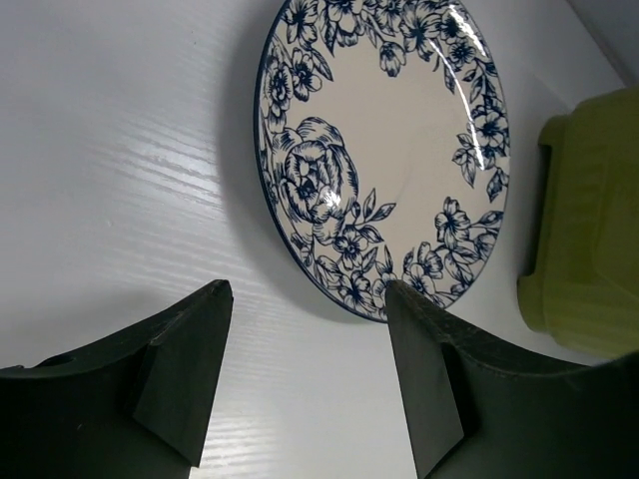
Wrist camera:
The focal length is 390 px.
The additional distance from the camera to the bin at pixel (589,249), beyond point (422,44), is 5.8 centimetres.
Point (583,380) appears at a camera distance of 4.2 centimetres.
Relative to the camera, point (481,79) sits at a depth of 28.0 centimetres.
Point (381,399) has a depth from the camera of 26.1 centimetres.
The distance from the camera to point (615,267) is 29.5 centimetres.
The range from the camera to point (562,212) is 33.9 centimetres.
